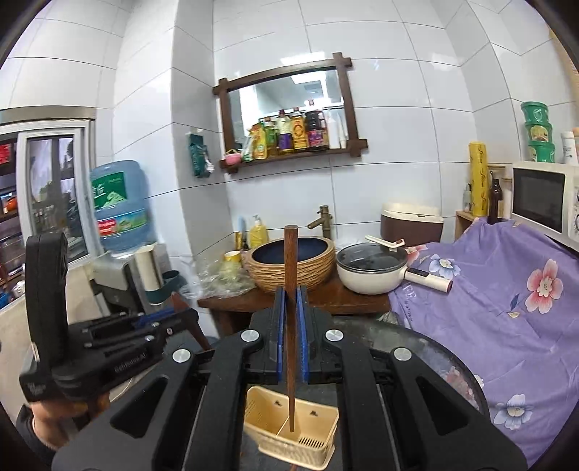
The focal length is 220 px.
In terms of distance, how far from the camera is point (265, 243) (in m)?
1.102

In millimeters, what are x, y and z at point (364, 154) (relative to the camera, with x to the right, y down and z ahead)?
(377, -394, 1023)

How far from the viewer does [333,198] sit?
111.8cm

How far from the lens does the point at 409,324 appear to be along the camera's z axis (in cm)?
62.5

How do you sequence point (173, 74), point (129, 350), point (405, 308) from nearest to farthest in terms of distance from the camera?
point (129, 350) < point (405, 308) < point (173, 74)

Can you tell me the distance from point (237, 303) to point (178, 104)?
92.1 cm

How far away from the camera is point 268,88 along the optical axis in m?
1.034

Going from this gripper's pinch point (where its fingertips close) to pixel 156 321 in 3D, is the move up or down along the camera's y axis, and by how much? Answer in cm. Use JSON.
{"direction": "down", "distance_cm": 3.7}

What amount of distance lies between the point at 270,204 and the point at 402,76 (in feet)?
3.397

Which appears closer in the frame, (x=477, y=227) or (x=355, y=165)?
(x=477, y=227)

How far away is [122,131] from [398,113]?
1.447 m

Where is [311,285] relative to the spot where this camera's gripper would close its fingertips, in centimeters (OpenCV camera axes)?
(8.6, 16.5, 71.9)

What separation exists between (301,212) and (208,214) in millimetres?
479

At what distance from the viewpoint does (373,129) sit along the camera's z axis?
3.202 ft

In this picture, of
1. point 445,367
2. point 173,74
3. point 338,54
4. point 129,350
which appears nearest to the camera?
point 129,350

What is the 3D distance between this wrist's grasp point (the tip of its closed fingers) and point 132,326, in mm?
153

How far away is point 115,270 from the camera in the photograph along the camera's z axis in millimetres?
683

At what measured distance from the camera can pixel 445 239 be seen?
3.364ft

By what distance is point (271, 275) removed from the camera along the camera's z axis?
32.06 inches

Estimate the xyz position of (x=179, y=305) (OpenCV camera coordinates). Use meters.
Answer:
(-0.106, 0.069, 0.189)

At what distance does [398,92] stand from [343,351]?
1248 millimetres

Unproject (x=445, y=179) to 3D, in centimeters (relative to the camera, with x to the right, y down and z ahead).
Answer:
(82.9, -28.7, 94.5)

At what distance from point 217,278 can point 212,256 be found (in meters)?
0.167

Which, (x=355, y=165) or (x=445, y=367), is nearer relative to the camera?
(x=445, y=367)

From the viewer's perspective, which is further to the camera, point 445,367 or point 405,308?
point 405,308

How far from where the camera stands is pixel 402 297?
69.9 cm

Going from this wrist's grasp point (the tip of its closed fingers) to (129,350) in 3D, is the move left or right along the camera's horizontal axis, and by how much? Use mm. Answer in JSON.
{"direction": "left", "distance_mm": 100}
